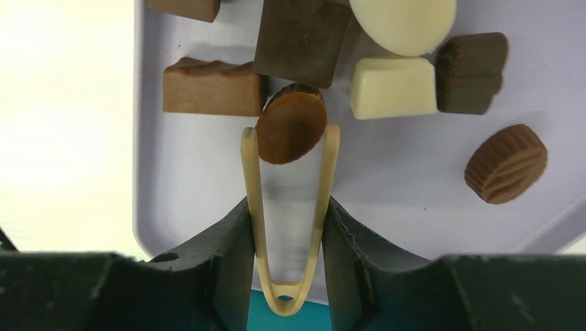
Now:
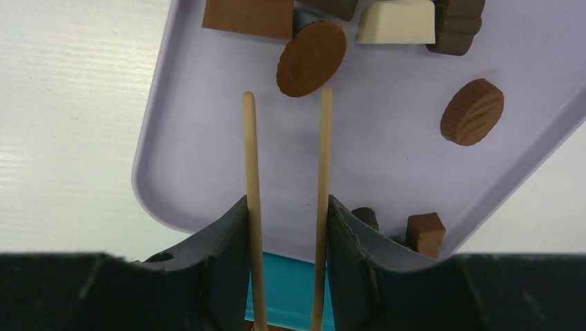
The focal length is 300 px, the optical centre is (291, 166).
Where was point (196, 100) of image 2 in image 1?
[184, 160]
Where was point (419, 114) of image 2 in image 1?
[436, 164]
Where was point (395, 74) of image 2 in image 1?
[401, 126]
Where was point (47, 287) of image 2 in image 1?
on the gripper
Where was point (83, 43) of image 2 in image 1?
[71, 115]
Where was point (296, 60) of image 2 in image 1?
[270, 132]
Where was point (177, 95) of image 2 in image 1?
[165, 157]
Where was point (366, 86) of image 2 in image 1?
[367, 140]
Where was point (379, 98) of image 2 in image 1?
[384, 151]
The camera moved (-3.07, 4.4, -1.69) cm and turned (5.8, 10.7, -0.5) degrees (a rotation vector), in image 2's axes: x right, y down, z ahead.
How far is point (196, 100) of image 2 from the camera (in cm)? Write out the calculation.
In image 1: (184, 160)
Lens distortion: small
Without the rotation = (184, 160) rotated by (-5.8, -10.7, 0.5) degrees = (115, 190)
Shift in y = 190 - 100 = 90 px
Pixels from centre = 190 - 166 = 24 px
Depth = (focal length * move down - pixels from centre * move ahead) / shift = (300 * 4.4 - 24 * (-1.69)) / 90 = (1320 - (-40.56)) / 90 = 1360.56 / 90 = 15.1 cm
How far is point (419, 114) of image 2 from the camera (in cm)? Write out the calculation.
In image 1: (436, 164)
Lens distortion: small
Without the rotation = (436, 164) rotated by (-5.8, -10.7, 0.5) degrees = (372, 195)
Shift in y = 195 - 114 = 81 px
Pixels from centre = 195 - 166 = 29 px
Depth = (focal length * move down - pixels from centre * move ahead) / shift = (300 * 4.4 - 29 * (-1.69)) / 81 = (1320 - (-49.01)) / 81 = 1369.01 / 81 = 16.9 cm
